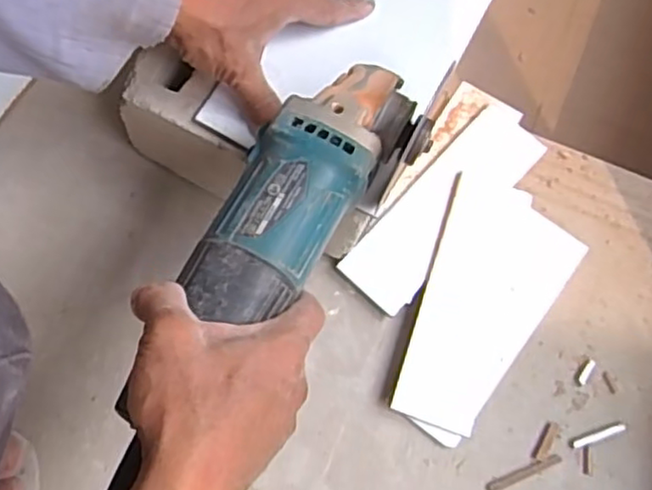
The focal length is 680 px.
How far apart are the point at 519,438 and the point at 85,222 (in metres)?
0.371

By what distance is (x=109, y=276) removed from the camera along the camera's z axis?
51.9 centimetres

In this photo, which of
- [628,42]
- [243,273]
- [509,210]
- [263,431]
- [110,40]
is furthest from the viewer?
[628,42]

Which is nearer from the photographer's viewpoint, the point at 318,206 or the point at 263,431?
the point at 263,431

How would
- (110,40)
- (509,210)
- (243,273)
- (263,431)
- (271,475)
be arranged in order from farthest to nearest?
(509,210)
(271,475)
(110,40)
(243,273)
(263,431)

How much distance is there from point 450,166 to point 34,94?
352 millimetres

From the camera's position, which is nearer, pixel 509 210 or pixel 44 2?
pixel 44 2

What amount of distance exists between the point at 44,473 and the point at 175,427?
0.252 m

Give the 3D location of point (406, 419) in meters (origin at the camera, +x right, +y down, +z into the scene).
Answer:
(0.058, 0.128, 0.504)

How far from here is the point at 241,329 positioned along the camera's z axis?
1.071ft

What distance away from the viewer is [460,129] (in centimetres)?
58.4

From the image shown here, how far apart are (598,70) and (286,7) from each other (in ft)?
1.718

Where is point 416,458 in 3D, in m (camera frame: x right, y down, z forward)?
(0.064, 0.153, 0.497)

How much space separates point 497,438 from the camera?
507 millimetres

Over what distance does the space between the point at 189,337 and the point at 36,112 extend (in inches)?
13.56

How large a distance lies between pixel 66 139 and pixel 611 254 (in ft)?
1.489

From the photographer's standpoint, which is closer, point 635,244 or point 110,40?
point 110,40

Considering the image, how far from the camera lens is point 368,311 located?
20.85 inches

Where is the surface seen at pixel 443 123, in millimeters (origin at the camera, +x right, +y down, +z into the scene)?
(98, -103, 586)

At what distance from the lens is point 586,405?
0.522 metres

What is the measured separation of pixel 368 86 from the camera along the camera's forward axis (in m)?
0.396

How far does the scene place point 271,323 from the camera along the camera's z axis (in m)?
0.337

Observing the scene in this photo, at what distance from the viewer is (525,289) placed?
546 millimetres
